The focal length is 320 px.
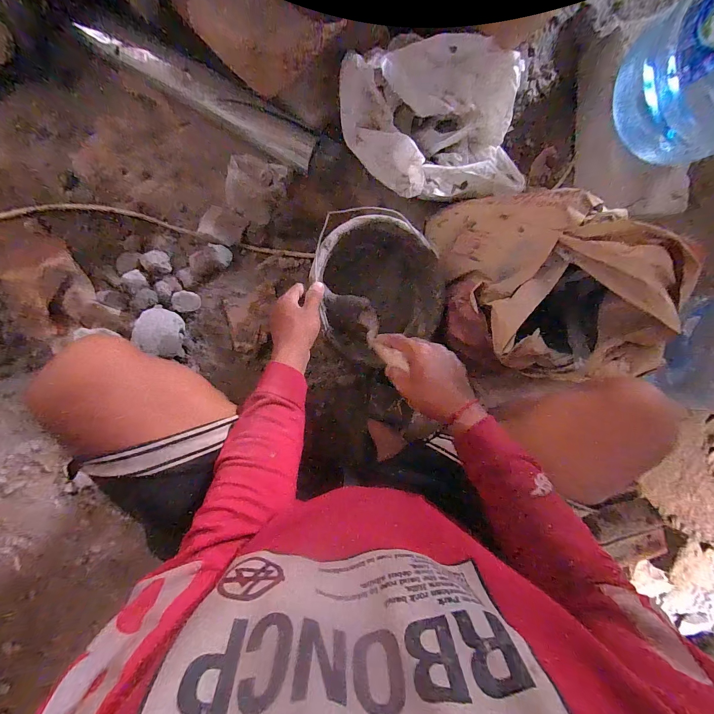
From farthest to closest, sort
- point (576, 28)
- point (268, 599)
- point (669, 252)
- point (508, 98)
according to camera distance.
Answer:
point (576, 28) → point (508, 98) → point (669, 252) → point (268, 599)

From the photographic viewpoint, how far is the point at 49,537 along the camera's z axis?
62.8 centimetres

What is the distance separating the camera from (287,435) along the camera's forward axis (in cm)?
38.1

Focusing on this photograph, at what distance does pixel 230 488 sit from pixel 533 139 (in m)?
0.88

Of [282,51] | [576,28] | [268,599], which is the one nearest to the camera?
[268,599]

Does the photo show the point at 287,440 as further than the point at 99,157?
No

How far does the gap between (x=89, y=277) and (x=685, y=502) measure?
5.038ft

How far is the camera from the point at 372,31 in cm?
47.5

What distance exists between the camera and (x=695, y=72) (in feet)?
1.56

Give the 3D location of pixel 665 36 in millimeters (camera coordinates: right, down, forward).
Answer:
(488, -508, 504)

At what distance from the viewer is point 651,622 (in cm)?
23.2

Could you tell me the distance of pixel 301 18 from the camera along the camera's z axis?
17.90 inches

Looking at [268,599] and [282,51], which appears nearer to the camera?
[268,599]

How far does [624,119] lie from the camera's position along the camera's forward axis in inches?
23.22

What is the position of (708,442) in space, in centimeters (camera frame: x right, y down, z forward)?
(96.6, 23.5, 87.6)

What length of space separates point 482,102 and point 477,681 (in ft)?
2.49

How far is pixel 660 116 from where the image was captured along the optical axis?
0.55 metres

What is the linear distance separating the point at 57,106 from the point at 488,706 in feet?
2.92

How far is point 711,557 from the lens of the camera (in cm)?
89.9

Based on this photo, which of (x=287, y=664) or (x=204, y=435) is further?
(x=204, y=435)

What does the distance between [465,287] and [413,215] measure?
22.1 centimetres

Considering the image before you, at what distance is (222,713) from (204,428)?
0.788 feet

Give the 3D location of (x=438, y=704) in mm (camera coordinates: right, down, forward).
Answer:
(42, 179, 164)
